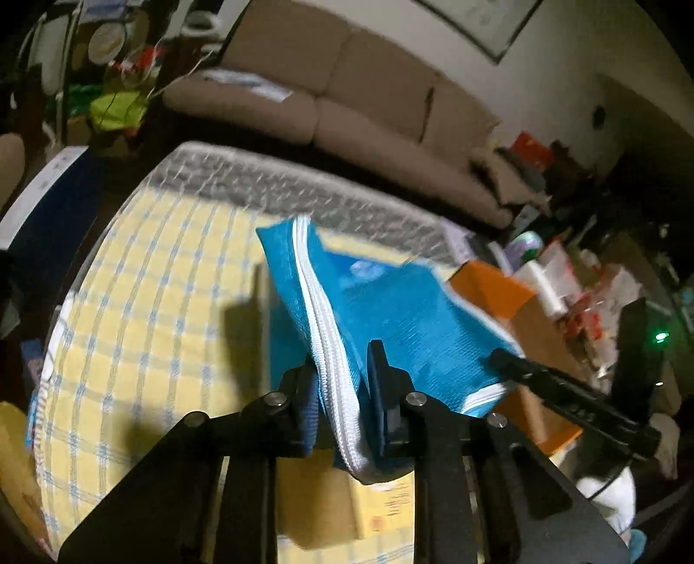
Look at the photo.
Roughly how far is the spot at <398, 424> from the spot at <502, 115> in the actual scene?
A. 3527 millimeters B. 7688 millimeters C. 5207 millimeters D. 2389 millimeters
D
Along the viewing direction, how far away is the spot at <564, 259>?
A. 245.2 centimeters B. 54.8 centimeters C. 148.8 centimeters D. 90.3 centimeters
B
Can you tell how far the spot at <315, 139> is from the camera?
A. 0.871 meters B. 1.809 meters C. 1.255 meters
A
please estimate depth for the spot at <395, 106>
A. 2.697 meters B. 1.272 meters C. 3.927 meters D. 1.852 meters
B
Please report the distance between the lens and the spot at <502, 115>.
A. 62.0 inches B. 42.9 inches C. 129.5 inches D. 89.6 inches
A
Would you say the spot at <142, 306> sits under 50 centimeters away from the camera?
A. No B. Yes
B
